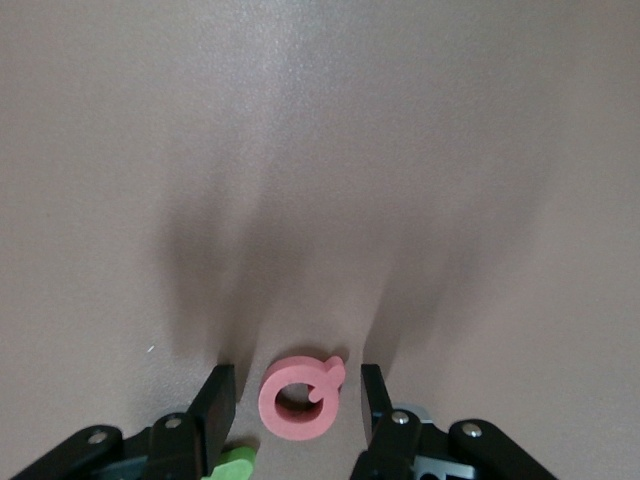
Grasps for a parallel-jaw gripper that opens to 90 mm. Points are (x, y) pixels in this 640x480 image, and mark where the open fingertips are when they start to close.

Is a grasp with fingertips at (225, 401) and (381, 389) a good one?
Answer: Yes

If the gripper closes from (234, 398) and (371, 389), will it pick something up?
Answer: Yes

